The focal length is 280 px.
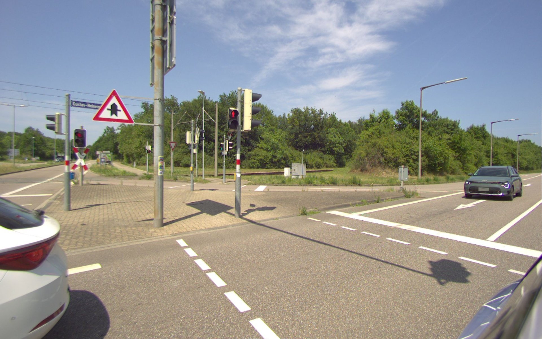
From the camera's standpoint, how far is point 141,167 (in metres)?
41.2

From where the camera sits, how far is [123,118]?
251 inches

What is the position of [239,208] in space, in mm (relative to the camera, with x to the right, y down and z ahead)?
(-942, 1357, 9490)

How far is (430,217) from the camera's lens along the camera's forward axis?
8.20 m

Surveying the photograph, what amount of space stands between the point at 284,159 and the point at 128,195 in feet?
131

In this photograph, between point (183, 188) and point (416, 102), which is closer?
point (183, 188)

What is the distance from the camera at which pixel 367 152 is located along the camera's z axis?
115ft

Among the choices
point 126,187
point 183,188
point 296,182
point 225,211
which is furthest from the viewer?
point 296,182

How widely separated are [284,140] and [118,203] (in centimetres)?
4898

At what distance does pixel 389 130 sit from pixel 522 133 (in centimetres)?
5122

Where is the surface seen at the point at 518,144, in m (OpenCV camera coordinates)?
(63.03, -5.18, 70.46)

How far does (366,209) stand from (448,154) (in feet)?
97.0

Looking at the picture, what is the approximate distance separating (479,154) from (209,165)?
44.6 m

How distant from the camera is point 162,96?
22.0 feet

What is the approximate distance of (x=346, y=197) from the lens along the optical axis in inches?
483

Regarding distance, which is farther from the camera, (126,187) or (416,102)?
(416,102)

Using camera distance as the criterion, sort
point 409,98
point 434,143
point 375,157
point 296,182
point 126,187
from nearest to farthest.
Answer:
1. point 126,187
2. point 296,182
3. point 434,143
4. point 375,157
5. point 409,98

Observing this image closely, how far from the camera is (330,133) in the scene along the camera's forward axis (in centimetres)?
6658

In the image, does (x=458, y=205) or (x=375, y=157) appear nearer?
(x=458, y=205)

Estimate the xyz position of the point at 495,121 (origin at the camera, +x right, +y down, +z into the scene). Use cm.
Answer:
(3704, -702, 4547)

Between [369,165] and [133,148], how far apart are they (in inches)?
1533

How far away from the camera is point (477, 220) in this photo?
7.79 metres

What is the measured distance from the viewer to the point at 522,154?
70556 millimetres
